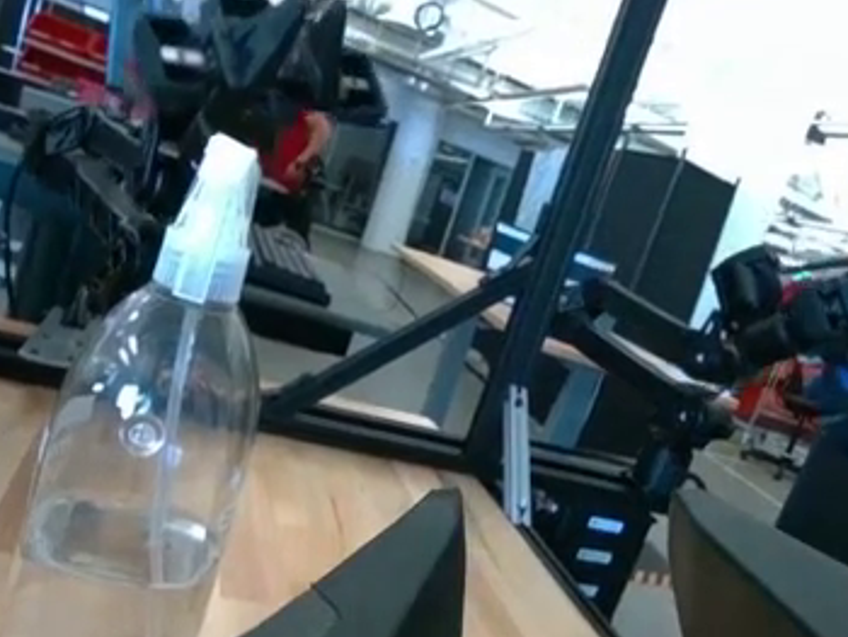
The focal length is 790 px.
Q: Tell me the sideways offset of the bottle relative to the end effector.
A: left by 5.5 inches
Q: Still short of the bottle after the jaws advance 10 inches straight ahead?
A: nope
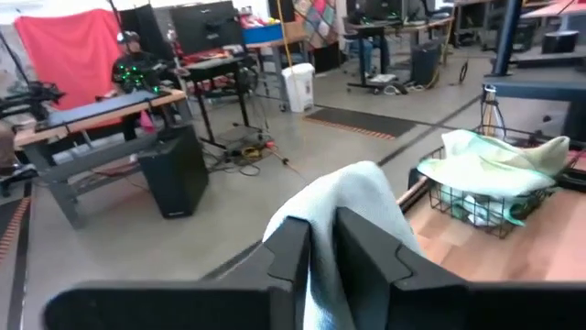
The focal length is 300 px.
Q: Tell me the sideways offset of the towel at (354, 188) relative to the end effector.
A: right by 0.5 inches
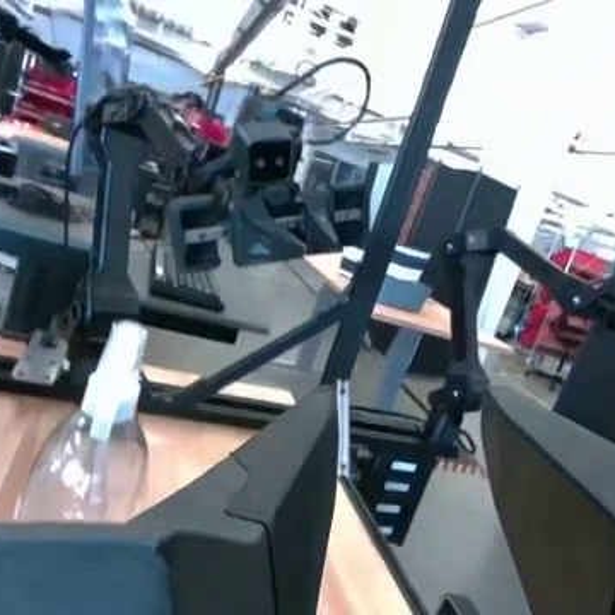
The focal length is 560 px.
Q: Tell me the sideways offset of the bottle relative to the end effector.
A: left by 7.1 inches
